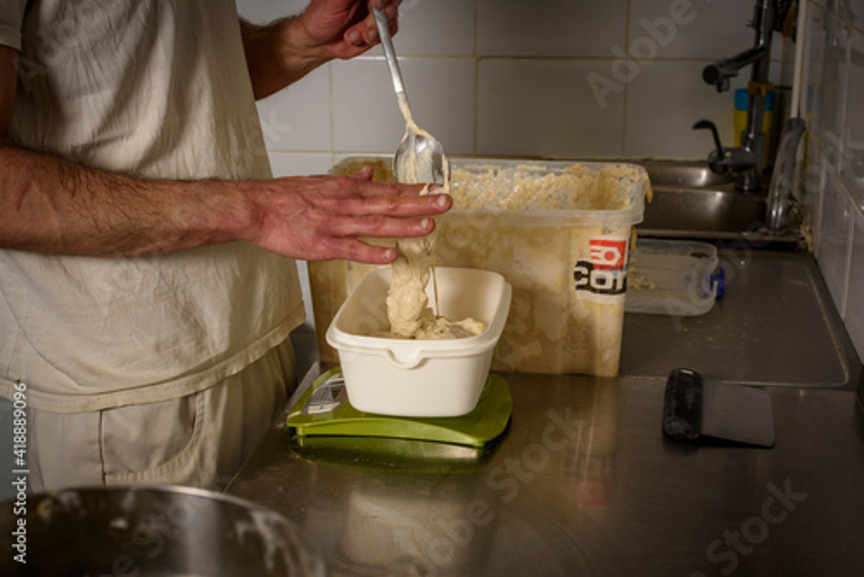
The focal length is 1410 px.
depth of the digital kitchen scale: 1.4 m.
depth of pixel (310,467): 1.3 m.
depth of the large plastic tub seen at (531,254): 1.5 m.
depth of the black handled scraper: 1.4 m.
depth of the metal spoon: 1.4 m.
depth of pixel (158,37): 1.4 m.
